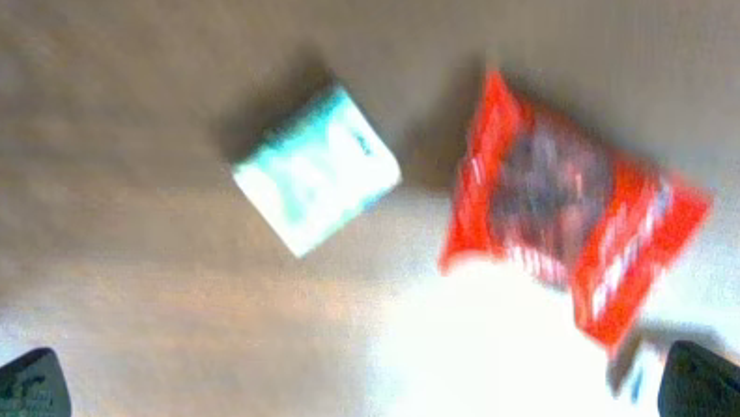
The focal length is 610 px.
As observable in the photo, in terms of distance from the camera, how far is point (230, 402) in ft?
1.273

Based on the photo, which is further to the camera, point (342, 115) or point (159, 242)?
point (159, 242)

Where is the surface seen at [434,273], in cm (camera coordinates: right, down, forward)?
(4.0, 4.0, 38.2)

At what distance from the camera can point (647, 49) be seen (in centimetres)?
35.5

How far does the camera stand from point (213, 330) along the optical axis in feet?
1.211

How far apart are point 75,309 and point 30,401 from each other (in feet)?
0.953

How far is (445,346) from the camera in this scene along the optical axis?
1.317 feet

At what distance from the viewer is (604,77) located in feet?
1.170

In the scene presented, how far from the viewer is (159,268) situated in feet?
1.149

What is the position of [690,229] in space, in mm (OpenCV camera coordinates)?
(193, 12, 365)

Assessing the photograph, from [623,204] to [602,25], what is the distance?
0.105m

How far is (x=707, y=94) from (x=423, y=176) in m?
0.186

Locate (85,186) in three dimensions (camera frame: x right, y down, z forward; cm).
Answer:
(-15.4, -1.2, 32.7)

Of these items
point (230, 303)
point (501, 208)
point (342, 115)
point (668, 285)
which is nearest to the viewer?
point (342, 115)

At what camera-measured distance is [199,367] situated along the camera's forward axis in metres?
0.376

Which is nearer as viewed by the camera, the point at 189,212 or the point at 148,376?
the point at 189,212

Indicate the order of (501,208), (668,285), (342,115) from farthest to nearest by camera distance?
(668,285)
(501,208)
(342,115)

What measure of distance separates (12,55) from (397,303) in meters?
0.255

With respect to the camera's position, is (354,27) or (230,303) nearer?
(354,27)

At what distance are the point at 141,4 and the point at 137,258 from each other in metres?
0.140

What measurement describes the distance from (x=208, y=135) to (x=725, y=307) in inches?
14.56

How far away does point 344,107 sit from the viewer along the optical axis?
0.310 meters

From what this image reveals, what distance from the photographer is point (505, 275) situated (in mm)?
391
